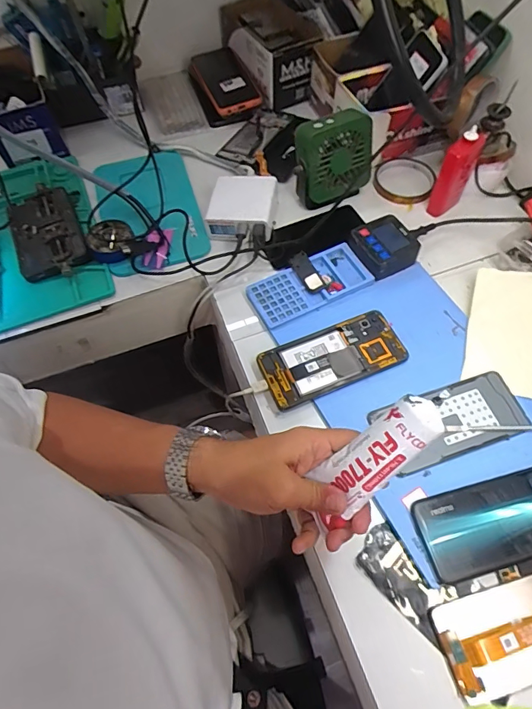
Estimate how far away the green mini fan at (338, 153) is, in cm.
58.3
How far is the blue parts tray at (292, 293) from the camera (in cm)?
54.1
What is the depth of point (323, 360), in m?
0.486
